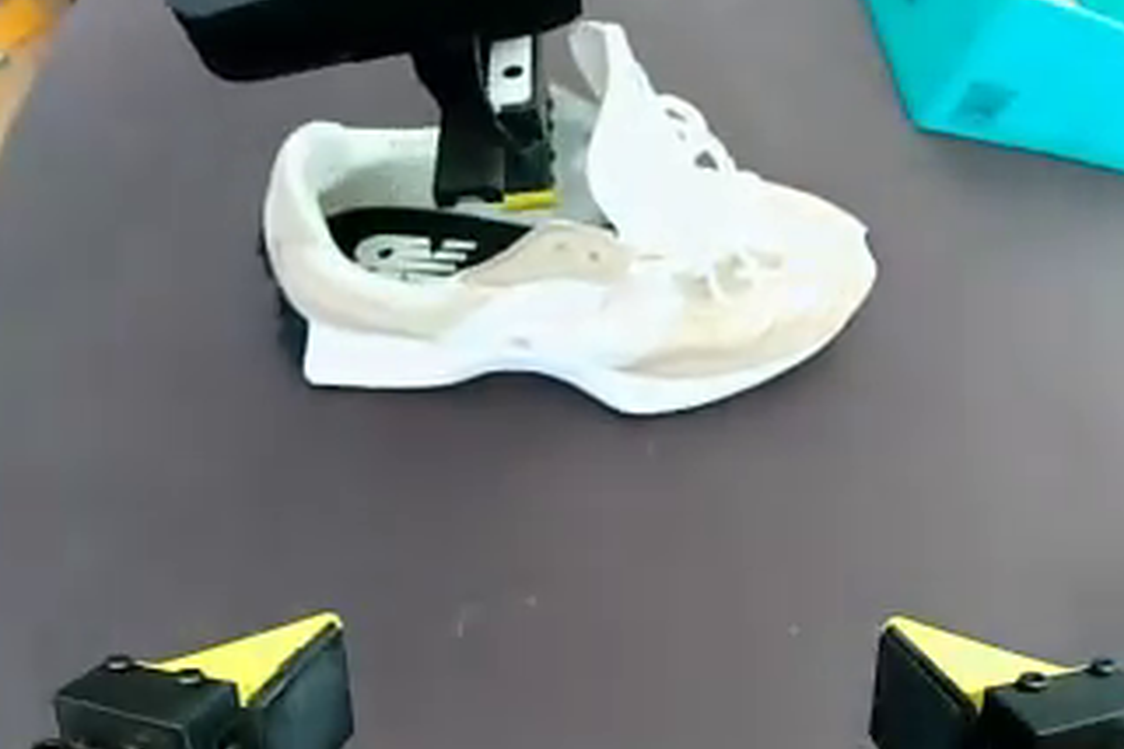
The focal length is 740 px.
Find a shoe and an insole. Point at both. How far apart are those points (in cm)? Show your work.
Shoe: pixel (698, 281), depth ≈ 30.5 cm
Insole: pixel (390, 239), depth ≈ 32.6 cm
Gap across the image ≈ 14.0 cm
Depth gap = 32.6 - 30.5 = 2.1 cm
Distance = sqrt(gap across the image^2 + depth gap^2) = sqrt(14.0^2 + 2.1^2) = 14.2 cm
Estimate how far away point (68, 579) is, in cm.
27.5
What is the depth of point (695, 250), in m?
0.296
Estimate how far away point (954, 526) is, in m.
0.357
